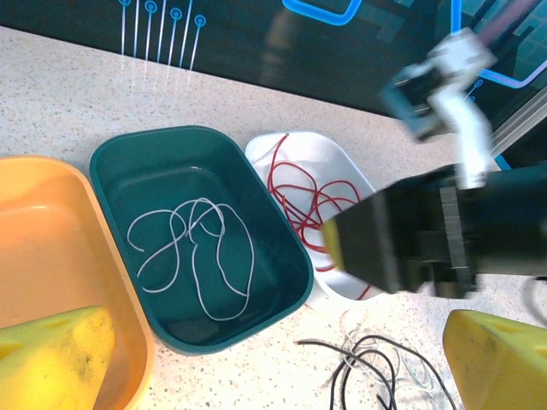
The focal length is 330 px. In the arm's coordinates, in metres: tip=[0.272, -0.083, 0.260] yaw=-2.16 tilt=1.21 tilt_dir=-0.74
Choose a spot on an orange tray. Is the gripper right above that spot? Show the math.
Orange tray: pixel (61, 265)
Going straight down, the gripper lands: below the picture
Gap right in the picture: about -0.125 m
Gap up in the picture: about 0.124 m
Picture right, in the arm's axes = (cos(yaw), sin(yaw)) = (cos(-2.16), sin(-2.16)) = (-0.556, -0.831)
Picture up, in the arm's axes = (-sin(yaw), cos(yaw)) = (0.831, -0.556)
Move = gap right * picture right + gap up * picture up = -0.125 * (-0.556, -0.831) + 0.124 * (0.831, -0.556) = (0.173, 0.035) m
New position = tip + move = (0.272, -0.083) + (0.173, 0.035) = (0.445, -0.048) m
Distance to move = sqrt(0.173^2 + 0.035^2) = 0.177 m
Lined up (within 0.02 m)? 0.177 >= 0.02, so no
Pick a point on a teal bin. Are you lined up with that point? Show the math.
Teal bin: pixel (149, 171)
Going straight down, the gripper lands: below the picture
Gap right in the picture: about -0.078 m
Gap up in the picture: about 0.257 m
Picture right, in the arm's axes = (cos(yaw), sin(yaw)) = (cos(-2.16), sin(-2.16)) = (-0.556, -0.831)
Picture up, in the arm's axes = (-sin(yaw), cos(yaw)) = (0.831, -0.556)
Move = gap right * picture right + gap up * picture up = -0.078 * (-0.556, -0.831) + 0.257 * (0.831, -0.556) = (0.257, -0.078) m
New position = tip + move = (0.272, -0.083) + (0.257, -0.078) = (0.529, -0.161) m
Distance to move = sqrt(0.257^2 + (-0.078)^2) = 0.269 m
Lined up (within 0.02 m)? 0.269 >= 0.02, so no
